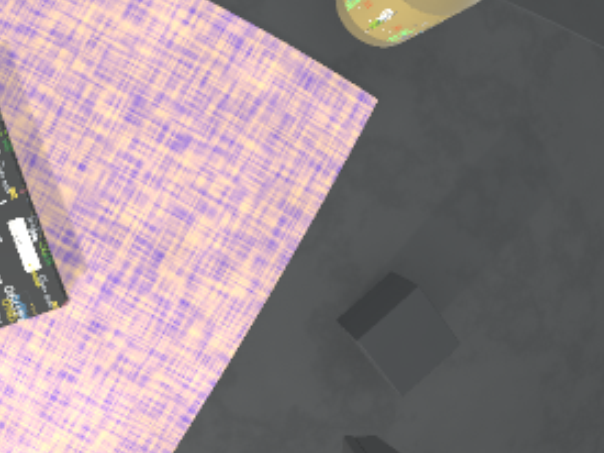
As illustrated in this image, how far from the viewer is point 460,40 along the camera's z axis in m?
0.321

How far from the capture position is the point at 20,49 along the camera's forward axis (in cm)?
27.2

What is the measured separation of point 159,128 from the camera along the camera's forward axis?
29.1 centimetres

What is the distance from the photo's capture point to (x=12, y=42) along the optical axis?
270mm

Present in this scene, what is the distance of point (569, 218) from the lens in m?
0.346

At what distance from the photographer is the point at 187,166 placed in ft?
0.969

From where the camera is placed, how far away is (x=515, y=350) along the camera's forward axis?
1.140 feet

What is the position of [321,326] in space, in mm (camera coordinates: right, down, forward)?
(11, 53, 320)

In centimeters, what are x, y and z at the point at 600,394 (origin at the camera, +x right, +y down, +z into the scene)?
(21.0, 10.7, 36.7)

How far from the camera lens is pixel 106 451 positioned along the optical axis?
0.989ft

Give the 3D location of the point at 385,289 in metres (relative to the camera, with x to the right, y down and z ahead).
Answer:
(0.044, 0.032, 0.310)

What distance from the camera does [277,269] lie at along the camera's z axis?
31.0 centimetres
